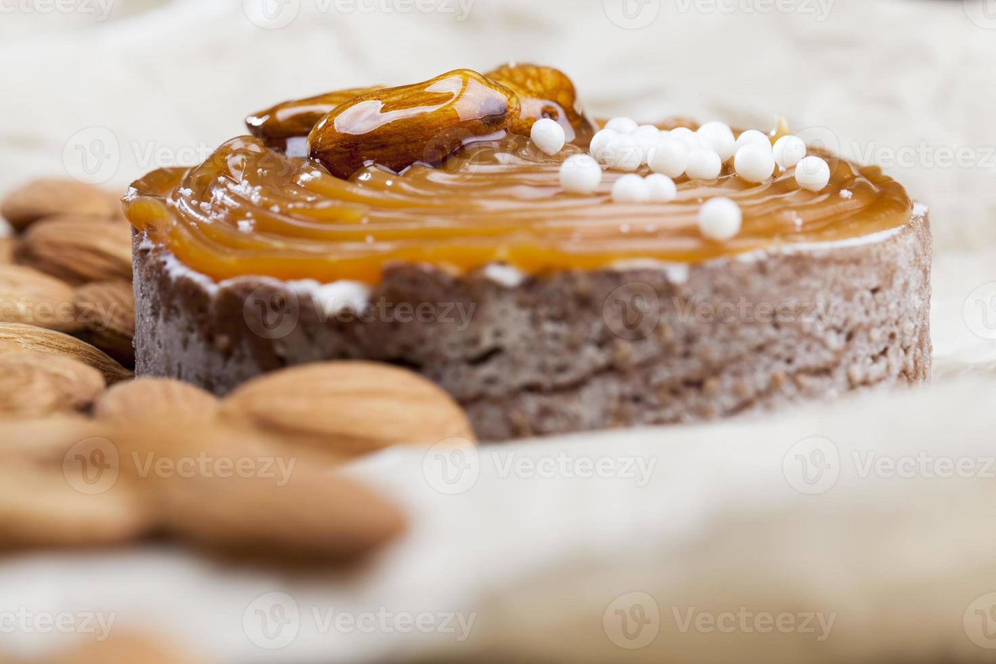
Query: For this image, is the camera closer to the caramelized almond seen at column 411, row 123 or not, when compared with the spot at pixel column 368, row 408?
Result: No.
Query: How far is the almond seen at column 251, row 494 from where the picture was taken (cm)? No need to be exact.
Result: Roughly 13 cm.
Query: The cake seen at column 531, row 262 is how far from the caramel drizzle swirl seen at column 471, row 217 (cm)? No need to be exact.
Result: Roughly 1 cm.
